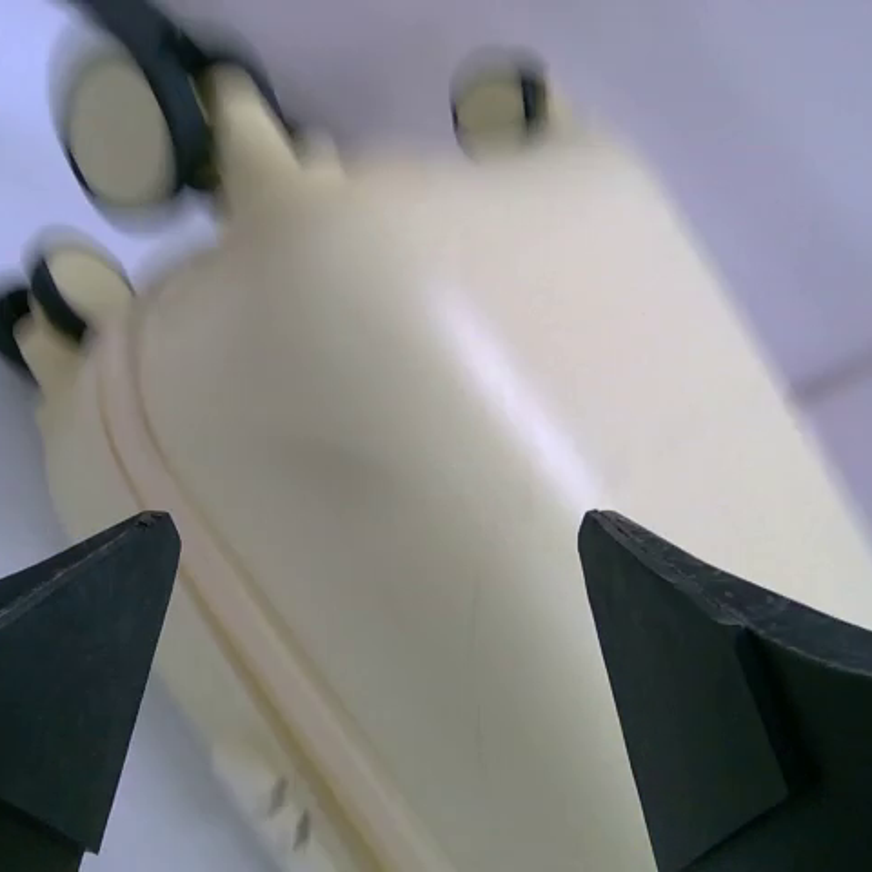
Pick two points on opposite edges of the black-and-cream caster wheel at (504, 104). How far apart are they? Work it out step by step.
Actual size ≈ 5.5 cm
Edges: (453, 104), (547, 104)
Size in the image = 547 − 453 = 94 px
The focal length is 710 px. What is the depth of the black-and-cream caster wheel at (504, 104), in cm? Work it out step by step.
Depth = focal length × actual size ÷ size in the image = 710 × 5.5 ÷ 94 = 41.5 cm
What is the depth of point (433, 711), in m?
0.218
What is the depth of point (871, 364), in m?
0.806
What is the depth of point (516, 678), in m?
0.211
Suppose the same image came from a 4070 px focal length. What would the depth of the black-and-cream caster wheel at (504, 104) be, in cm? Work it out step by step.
Depth = focal length × actual size ÷ size in the image = 4070 × 5.5 ÷ 94 = 238.1 cm
